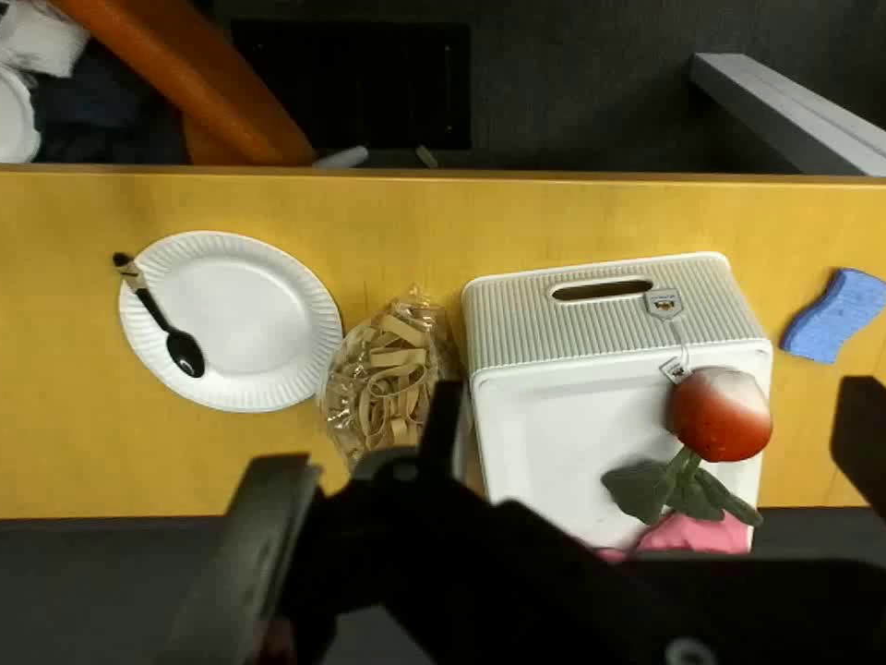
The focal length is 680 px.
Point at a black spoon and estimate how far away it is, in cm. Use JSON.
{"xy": [183, 344], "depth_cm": 72.1}
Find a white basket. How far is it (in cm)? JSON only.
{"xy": [572, 386], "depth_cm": 60.0}
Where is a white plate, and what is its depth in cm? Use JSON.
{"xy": [240, 294], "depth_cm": 70.0}
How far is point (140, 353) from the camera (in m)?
0.719
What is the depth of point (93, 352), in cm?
72.9
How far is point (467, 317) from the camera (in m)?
0.681
